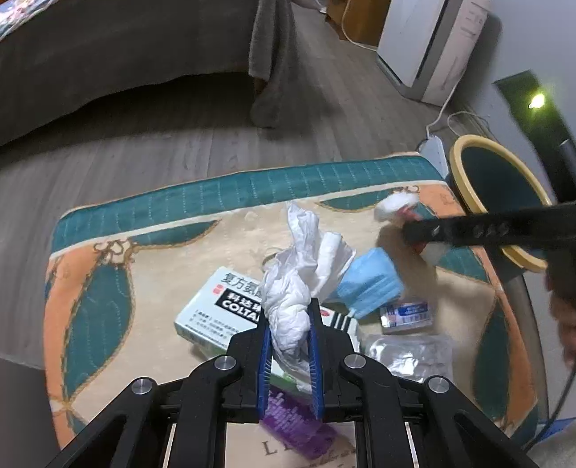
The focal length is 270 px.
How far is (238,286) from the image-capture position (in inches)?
8.55

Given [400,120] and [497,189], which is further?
[400,120]

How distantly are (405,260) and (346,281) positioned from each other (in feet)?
0.29

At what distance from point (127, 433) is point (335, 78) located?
3.718 ft

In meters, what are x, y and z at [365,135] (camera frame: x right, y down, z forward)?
(0.226, -0.293, 0.752)

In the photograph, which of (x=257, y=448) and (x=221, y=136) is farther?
(x=221, y=136)

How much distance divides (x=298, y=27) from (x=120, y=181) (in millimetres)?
1421

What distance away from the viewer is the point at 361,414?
6.0cm

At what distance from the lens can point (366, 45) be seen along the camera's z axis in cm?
125.0

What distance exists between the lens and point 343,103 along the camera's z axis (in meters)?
0.84

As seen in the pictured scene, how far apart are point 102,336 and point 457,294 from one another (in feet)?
1.17

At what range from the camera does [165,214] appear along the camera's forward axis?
0.855 feet

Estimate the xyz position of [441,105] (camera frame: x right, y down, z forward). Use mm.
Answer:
(651, -554, 948)

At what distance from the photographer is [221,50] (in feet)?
1.80

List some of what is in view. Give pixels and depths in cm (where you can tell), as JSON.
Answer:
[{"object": "white medicine box", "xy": [220, 305], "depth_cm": 19.9}, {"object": "purple wrapper", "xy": [296, 425], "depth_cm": 16.1}, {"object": "big bed", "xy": [122, 24]}, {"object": "small blue-and-white packet", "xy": [407, 316], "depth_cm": 22.8}, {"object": "blue face mask", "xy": [374, 285], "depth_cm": 22.4}]

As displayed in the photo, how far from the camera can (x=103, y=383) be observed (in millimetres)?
175

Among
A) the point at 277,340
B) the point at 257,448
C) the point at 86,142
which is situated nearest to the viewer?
the point at 277,340

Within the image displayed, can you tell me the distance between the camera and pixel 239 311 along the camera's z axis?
198 mm
